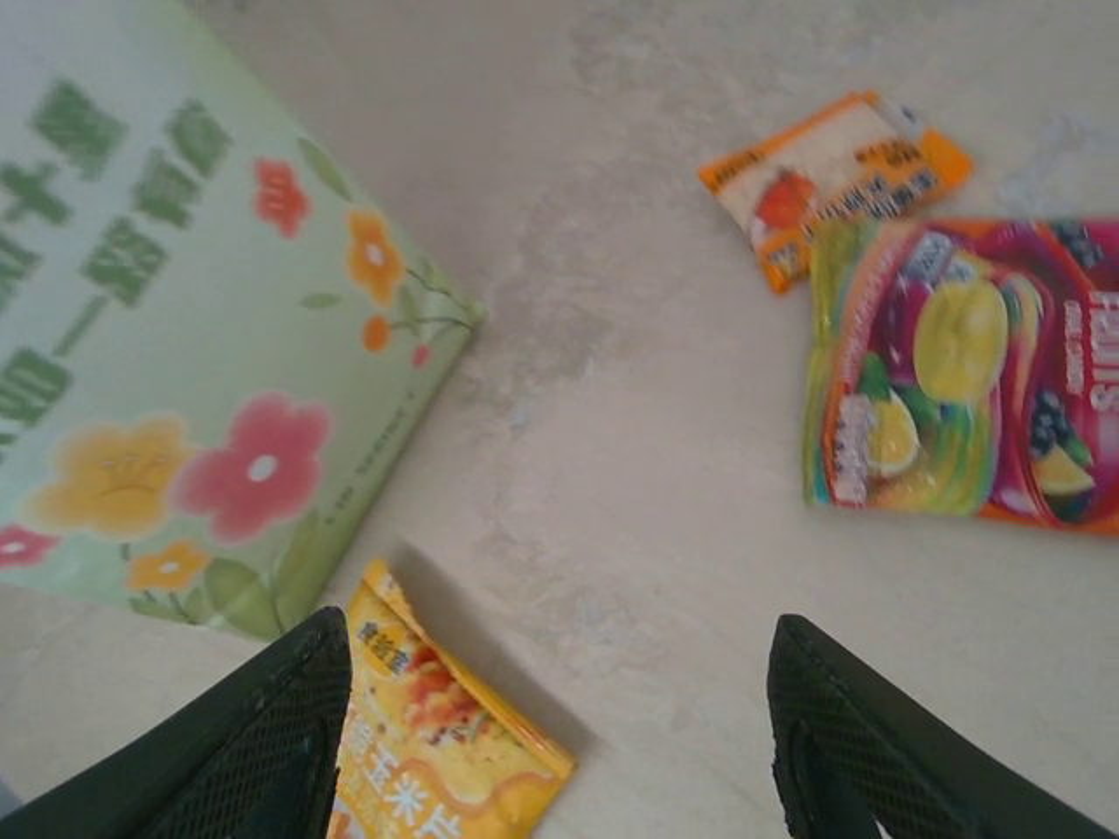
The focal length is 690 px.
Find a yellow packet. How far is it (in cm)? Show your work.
Pixel: (864, 158)
Edges: (744, 229), (922, 122)
Apparent span = √((922 - 744)² + (229 - 122)²) = 208 px
Real span ≈ 9.6 cm
Distance = focal length · real span / apparent span = 690 · 9.6 / 208 = 31.8 cm
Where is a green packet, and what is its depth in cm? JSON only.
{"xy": [231, 341], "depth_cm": 24.7}
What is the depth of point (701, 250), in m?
0.350
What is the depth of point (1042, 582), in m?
0.248
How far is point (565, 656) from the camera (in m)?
0.301
